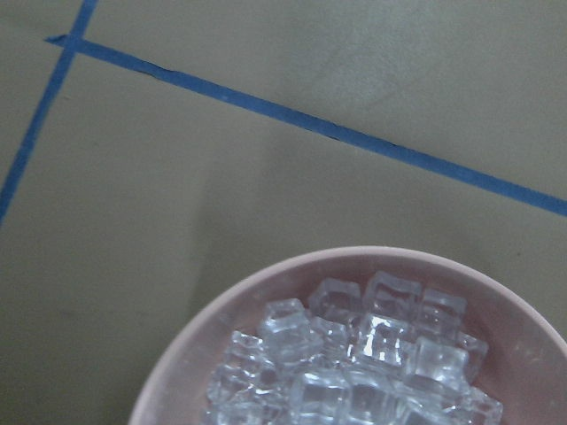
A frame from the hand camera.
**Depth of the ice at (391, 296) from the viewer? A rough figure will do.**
Roughly 0.21 meters.

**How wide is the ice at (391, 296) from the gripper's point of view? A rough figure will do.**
Roughly 0.03 meters.

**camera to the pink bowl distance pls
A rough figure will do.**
Roughly 0.19 meters.

